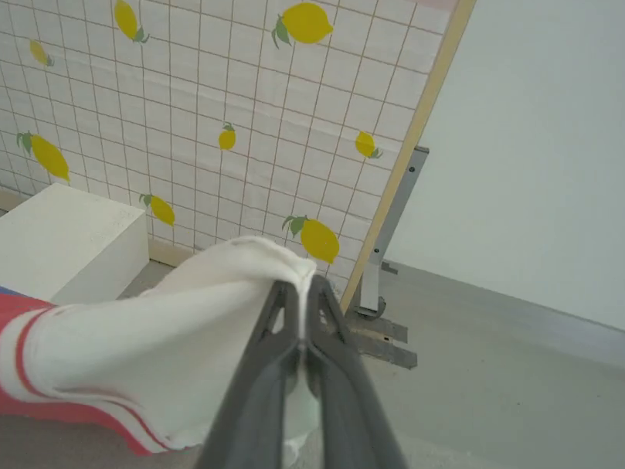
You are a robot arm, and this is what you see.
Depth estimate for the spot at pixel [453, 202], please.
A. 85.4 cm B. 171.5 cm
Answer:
A.
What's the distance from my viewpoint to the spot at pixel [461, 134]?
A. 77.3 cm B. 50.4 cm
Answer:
A.
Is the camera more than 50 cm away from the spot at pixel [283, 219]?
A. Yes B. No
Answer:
A.
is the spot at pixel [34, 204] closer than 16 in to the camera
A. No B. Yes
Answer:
A.
